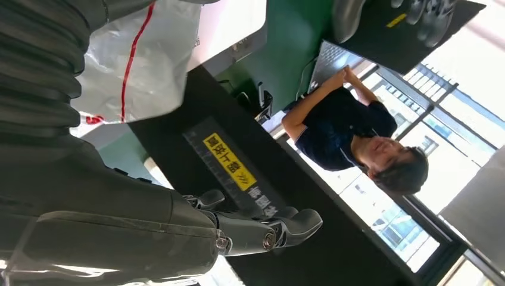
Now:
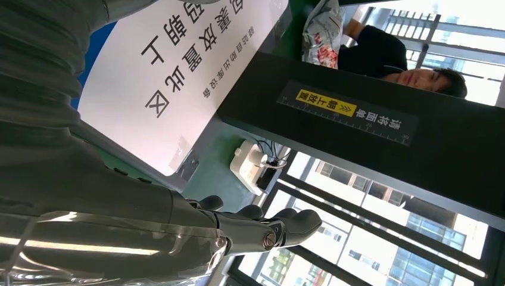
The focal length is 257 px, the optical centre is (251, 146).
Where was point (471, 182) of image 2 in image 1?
out of view
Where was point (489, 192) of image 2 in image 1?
out of view
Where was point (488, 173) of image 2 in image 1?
out of view
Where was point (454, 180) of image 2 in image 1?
out of view
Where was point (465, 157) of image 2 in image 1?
out of view
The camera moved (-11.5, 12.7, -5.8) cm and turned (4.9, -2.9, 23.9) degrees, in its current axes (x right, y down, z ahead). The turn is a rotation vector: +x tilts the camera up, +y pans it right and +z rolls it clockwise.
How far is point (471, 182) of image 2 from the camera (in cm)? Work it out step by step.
Same point in image 1: out of view, so can't triangulate
Depth ~ 30.5 cm
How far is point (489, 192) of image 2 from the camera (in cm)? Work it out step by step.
Same point in image 1: out of view, so can't triangulate
Depth ~ 29.7 cm
